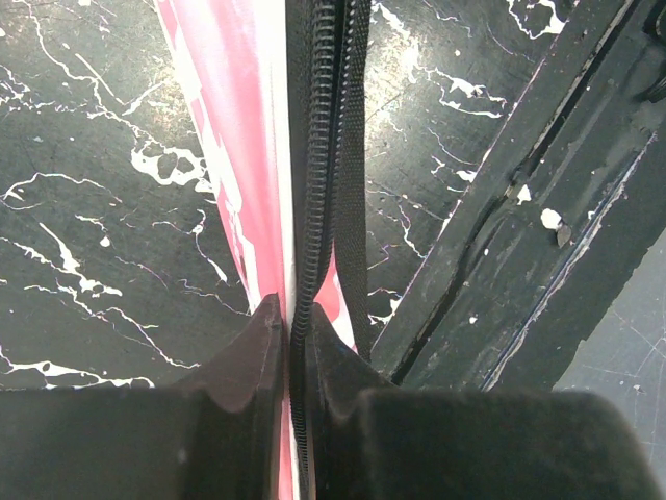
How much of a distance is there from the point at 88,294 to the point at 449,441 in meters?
0.297

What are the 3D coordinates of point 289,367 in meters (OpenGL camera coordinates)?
(-0.012, -0.032, -0.121)

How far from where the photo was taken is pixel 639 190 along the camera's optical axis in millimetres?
339

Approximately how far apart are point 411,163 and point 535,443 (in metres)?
0.279

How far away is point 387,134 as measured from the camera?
291mm

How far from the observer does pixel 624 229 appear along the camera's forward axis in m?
0.346

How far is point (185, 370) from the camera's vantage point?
306 mm

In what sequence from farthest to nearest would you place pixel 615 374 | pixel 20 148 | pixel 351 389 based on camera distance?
pixel 615 374
pixel 20 148
pixel 351 389

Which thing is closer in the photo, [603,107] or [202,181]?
[202,181]

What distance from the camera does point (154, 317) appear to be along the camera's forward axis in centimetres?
29.1

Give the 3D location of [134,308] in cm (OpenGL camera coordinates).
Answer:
(-13.0, -3.9, -28.6)

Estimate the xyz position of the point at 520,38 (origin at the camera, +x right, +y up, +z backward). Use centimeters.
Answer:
(11.7, 13.3, -29.2)

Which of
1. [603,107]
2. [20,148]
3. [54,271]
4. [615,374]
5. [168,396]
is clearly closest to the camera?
[168,396]

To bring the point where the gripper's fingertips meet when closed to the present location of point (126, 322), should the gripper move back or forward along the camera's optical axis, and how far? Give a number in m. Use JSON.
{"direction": "forward", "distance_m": 0.139}

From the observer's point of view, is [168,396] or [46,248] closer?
[168,396]

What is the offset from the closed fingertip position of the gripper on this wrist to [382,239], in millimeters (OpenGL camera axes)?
(46, 26, -161)

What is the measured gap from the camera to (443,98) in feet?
0.957

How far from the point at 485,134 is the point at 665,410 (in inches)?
11.88

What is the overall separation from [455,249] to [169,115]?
210 mm

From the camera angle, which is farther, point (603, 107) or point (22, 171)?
point (603, 107)

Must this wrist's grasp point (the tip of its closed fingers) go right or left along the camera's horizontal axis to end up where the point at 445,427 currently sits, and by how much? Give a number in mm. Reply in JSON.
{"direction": "right", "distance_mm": 21}

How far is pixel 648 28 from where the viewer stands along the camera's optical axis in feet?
1.012

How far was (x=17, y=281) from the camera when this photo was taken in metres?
0.266

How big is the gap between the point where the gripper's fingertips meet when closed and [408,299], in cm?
19.3

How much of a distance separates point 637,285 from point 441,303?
15.7 cm

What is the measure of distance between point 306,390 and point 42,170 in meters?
0.254

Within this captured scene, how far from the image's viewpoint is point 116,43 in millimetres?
244
